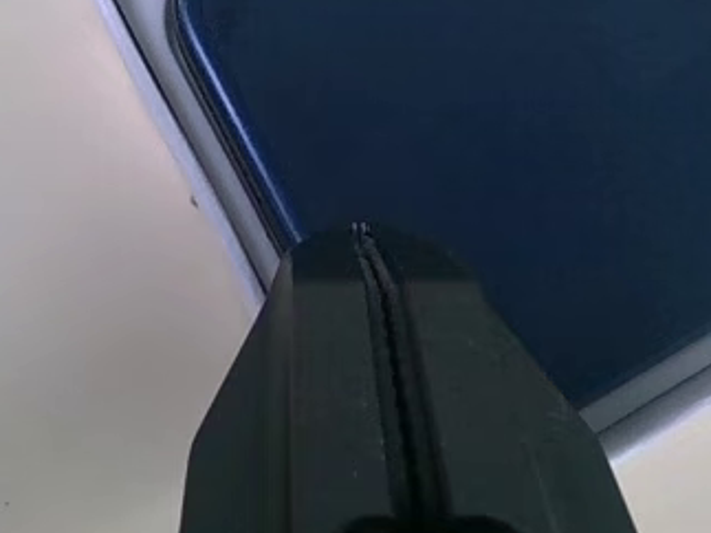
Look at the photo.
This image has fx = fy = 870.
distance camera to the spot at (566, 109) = 115 mm
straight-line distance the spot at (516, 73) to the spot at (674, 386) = 45 mm
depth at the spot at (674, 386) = 116 mm
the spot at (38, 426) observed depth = 114 mm
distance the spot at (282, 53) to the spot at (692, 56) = 57 mm
